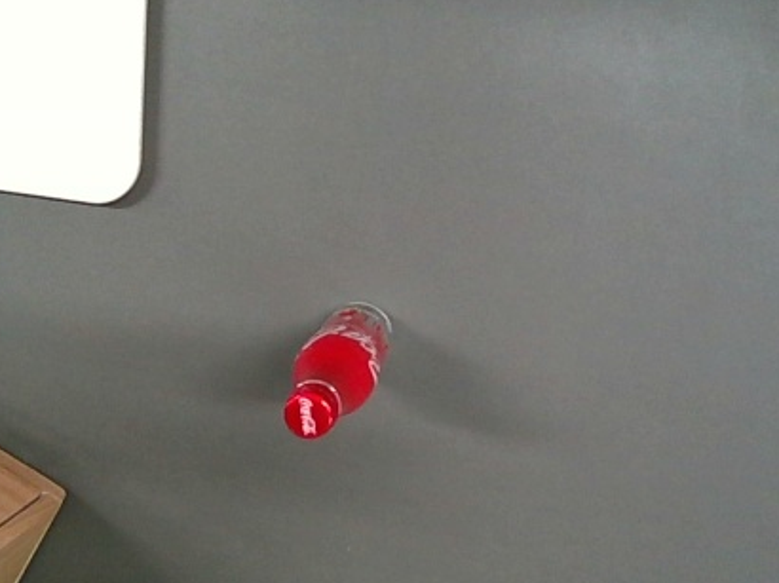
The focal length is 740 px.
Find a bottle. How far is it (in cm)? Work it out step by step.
Pixel: (339, 363)
Endpoints: (306, 344), (368, 398)
Apparent size = √((368 - 306)² + (398 - 344)²) = 82 px
Real size ≈ 5.0 cm
Depth = focal length · real size / apparent size = 740 · 5.0 / 82 = 45.1 cm
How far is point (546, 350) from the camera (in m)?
0.57
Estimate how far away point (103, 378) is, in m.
0.60
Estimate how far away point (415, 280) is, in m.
0.56
